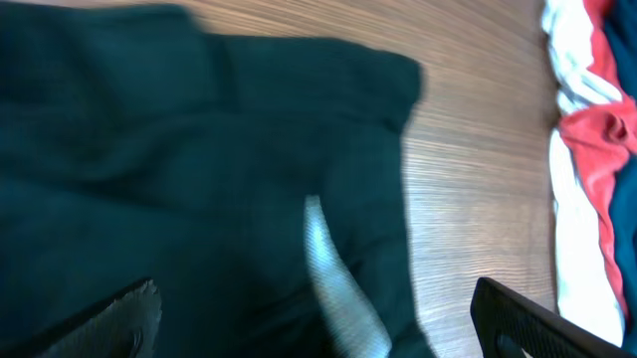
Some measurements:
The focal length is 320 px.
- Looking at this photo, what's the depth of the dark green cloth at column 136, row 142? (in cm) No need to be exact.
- 17 centimetres, roughly.
